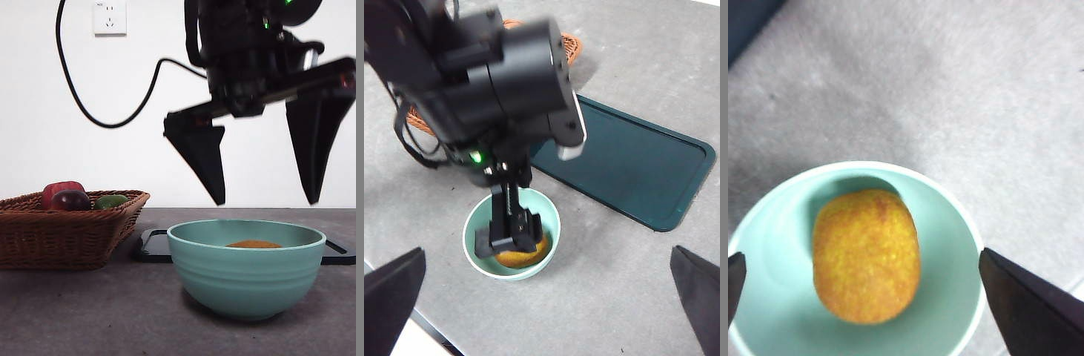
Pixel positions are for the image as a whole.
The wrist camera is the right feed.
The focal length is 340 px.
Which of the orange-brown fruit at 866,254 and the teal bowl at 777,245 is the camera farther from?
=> teal bowl
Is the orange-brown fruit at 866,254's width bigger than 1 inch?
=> Yes
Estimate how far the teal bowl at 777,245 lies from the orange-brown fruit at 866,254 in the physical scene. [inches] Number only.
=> 2.2
